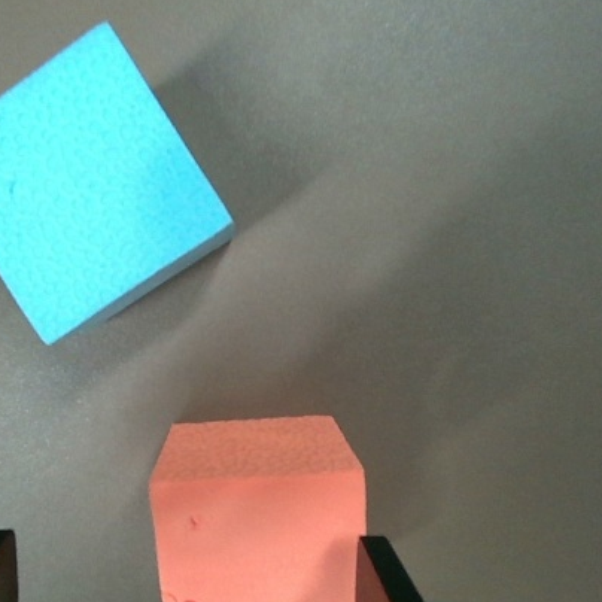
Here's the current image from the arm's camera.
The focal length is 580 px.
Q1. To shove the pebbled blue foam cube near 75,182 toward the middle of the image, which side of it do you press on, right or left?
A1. Left.

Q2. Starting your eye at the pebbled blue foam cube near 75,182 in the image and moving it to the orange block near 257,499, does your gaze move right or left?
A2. Right.

